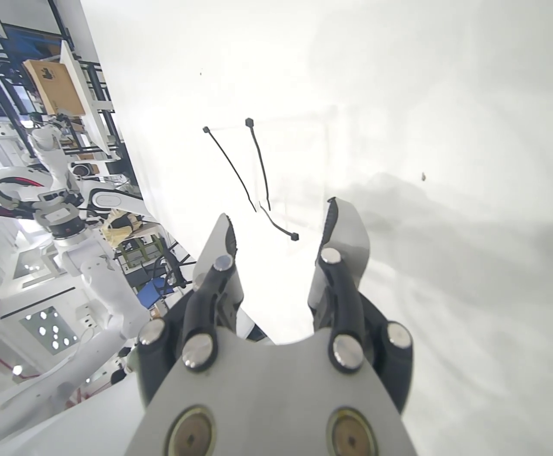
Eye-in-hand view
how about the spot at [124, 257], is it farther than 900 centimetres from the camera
Nope.
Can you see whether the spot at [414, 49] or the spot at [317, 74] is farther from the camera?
The spot at [317, 74].
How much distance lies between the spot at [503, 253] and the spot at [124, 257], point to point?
494.3 centimetres.
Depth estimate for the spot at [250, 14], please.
14.6 centimetres.
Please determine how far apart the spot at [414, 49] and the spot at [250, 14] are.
12.5 centimetres.
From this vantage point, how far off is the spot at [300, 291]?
21.8 centimetres.
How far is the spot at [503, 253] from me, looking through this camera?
9.4 centimetres.
